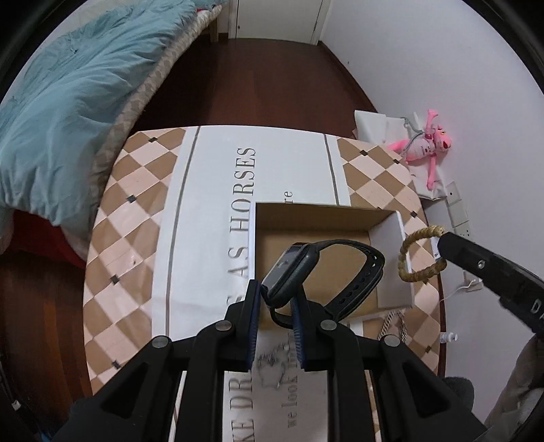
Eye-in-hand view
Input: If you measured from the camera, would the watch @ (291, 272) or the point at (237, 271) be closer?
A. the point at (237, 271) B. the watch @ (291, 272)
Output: B
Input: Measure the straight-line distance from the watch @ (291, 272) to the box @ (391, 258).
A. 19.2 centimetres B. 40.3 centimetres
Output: A
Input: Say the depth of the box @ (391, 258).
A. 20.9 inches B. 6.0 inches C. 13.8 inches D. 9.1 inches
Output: D
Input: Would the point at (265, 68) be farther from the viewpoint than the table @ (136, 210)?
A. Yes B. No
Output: A
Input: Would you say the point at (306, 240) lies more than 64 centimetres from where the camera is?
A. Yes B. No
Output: B
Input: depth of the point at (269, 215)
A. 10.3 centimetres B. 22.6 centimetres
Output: B
